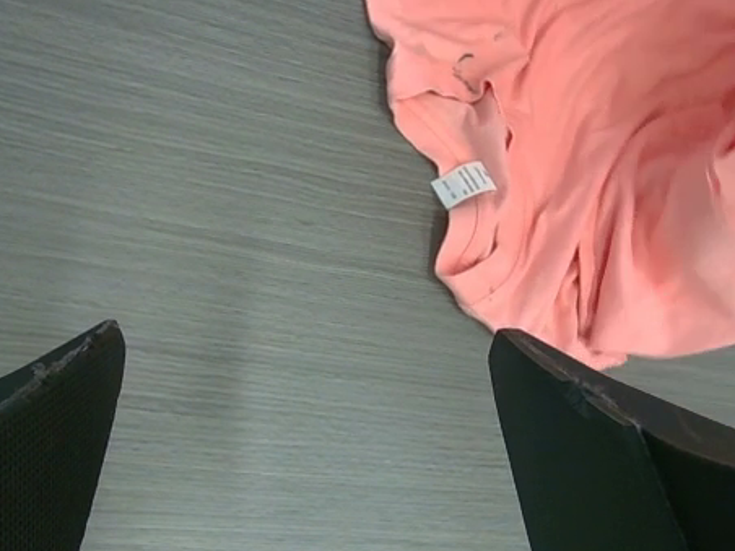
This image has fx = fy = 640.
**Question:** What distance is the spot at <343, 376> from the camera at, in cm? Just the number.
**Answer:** 36.4

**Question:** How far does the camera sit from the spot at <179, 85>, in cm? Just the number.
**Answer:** 35.9

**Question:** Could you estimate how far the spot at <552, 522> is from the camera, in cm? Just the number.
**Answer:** 11.6

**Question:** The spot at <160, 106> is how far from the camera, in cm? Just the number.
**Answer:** 35.3

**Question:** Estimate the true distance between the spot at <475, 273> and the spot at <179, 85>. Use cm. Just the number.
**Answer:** 21.0

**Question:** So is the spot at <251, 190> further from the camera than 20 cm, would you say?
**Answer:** yes

